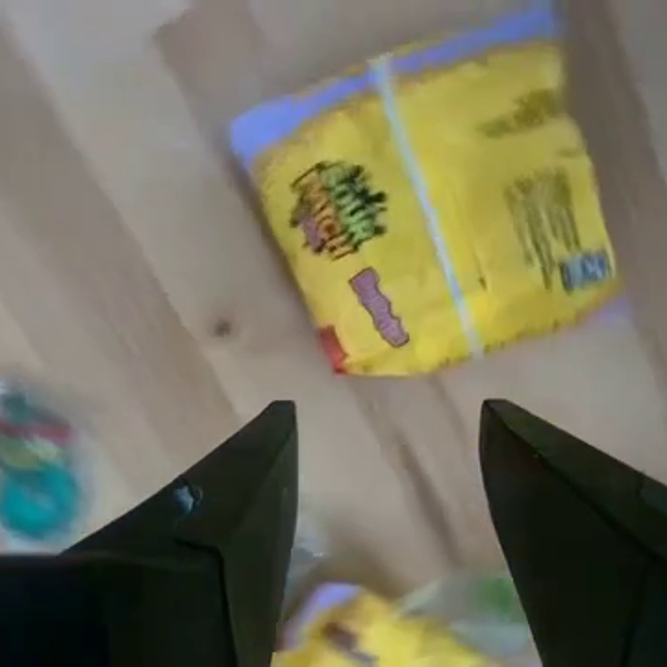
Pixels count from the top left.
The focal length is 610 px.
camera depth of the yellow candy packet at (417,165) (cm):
14.6
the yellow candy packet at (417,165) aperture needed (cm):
7.8
